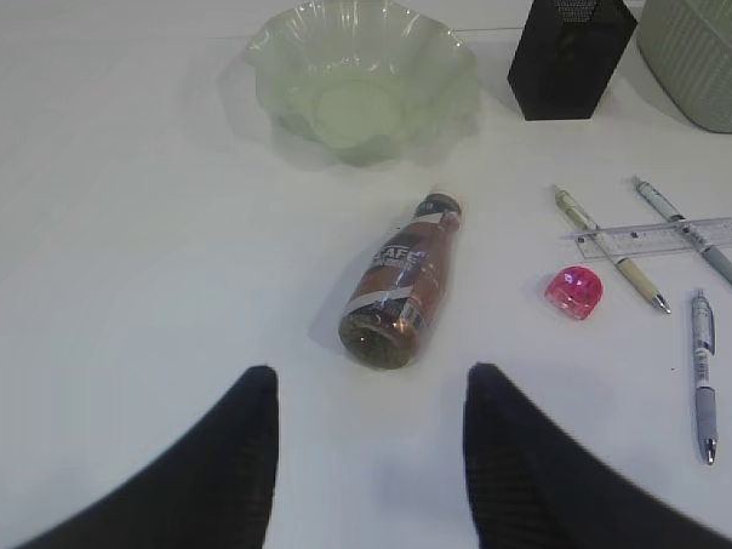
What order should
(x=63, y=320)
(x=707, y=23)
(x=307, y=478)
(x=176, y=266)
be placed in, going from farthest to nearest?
(x=707, y=23), (x=176, y=266), (x=63, y=320), (x=307, y=478)

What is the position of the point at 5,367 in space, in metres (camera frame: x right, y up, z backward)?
(-0.240, -0.062, -0.401)

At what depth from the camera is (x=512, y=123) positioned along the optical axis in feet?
1.968

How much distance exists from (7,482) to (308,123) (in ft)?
1.102

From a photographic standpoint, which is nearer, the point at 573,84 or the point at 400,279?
the point at 400,279

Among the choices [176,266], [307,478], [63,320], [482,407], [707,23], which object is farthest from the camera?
[707,23]

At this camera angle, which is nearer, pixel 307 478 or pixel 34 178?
pixel 307 478

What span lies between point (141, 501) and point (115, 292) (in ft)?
1.313

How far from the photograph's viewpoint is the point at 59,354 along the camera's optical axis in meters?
0.410

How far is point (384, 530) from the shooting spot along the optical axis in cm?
36.9

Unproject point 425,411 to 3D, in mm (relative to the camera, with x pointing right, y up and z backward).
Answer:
(41, -94, -414)

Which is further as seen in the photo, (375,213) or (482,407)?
(375,213)

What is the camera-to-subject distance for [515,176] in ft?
1.826

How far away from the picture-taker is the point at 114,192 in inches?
19.52

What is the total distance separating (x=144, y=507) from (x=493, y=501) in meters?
0.056

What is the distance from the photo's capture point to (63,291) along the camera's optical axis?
0.438 metres

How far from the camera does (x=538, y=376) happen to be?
17.27 inches

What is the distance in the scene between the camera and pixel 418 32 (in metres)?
0.595

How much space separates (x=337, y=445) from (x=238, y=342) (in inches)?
4.03

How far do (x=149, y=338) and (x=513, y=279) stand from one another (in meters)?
0.282

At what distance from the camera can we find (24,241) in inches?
18.06

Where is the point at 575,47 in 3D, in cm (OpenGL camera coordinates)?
(19.2, 20.8, -54.4)

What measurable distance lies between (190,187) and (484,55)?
36.5 centimetres
